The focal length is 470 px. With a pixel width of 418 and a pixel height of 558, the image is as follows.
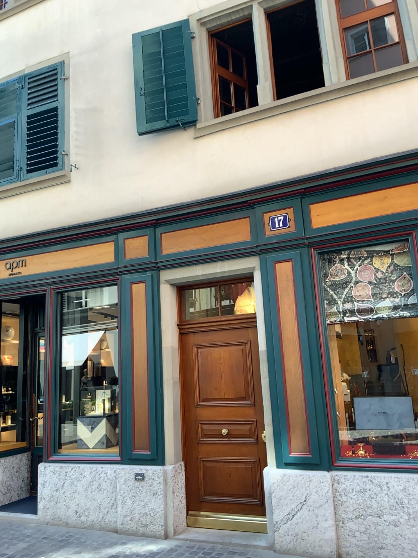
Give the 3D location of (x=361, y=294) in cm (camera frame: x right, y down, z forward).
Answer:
(148, 16, 453)

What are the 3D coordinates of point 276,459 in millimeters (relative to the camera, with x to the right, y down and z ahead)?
(632, 1729, 4414)

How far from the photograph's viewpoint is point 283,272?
4.69 meters

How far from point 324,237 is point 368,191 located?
0.59 meters

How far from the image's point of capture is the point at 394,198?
435 centimetres

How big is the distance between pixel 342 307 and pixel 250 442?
5.62ft

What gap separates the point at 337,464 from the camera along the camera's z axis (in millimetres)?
4203

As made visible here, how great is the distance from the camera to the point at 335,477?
417 centimetres

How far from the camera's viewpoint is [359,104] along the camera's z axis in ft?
15.2

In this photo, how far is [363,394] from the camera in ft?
15.2

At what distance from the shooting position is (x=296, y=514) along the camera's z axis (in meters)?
4.23

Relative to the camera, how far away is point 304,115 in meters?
4.86

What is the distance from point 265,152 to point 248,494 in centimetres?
359

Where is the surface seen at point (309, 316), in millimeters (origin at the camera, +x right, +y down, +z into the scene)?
(968, 376, 4539)

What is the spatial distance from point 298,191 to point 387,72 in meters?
1.43

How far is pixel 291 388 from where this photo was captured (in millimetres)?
4488
